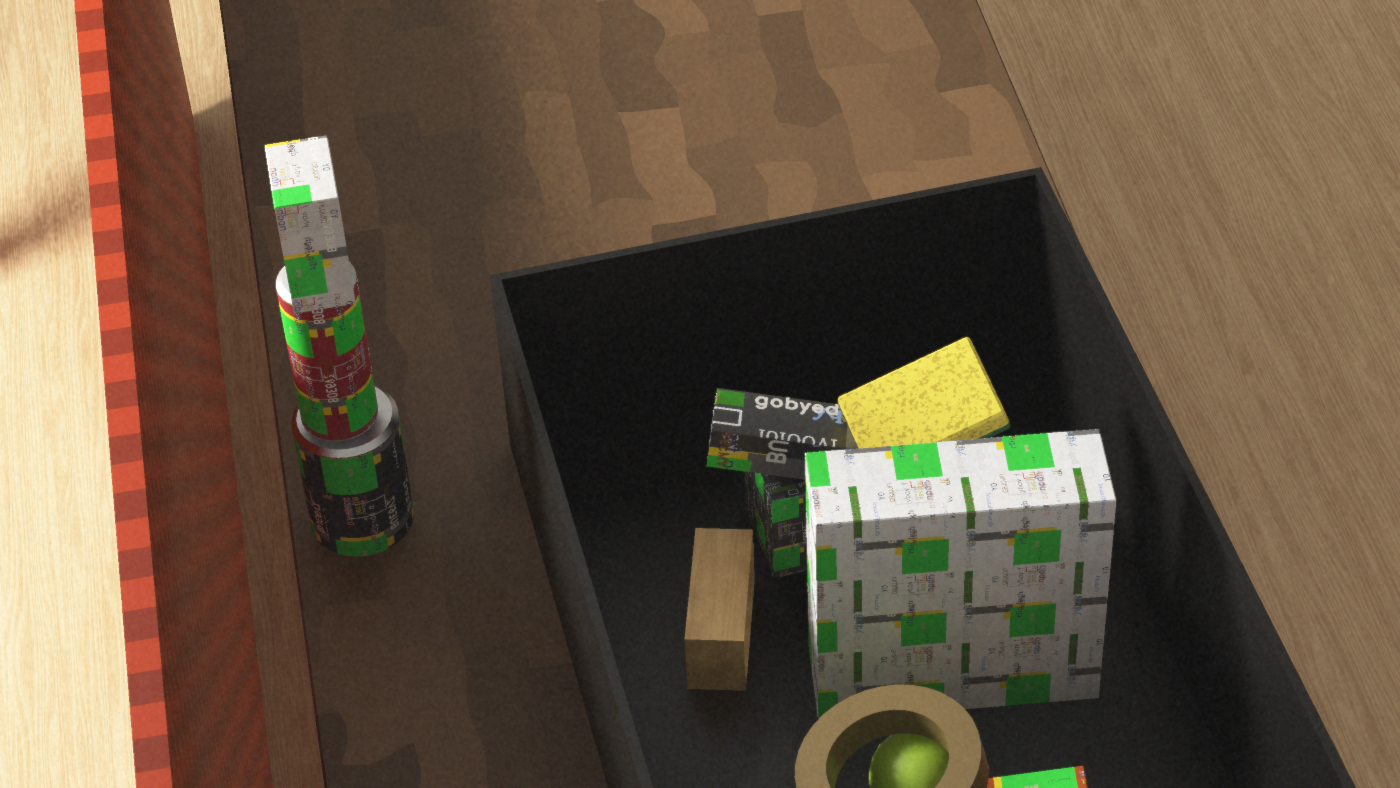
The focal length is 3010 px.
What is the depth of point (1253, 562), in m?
2.903
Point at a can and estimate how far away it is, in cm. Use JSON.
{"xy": [330, 366], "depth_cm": 200.0}
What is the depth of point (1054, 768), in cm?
197.1
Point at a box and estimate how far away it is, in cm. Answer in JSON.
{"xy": [960, 568], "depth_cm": 190.6}
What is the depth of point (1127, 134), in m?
3.353
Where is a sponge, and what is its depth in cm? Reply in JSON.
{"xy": [927, 402], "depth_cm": 199.0}
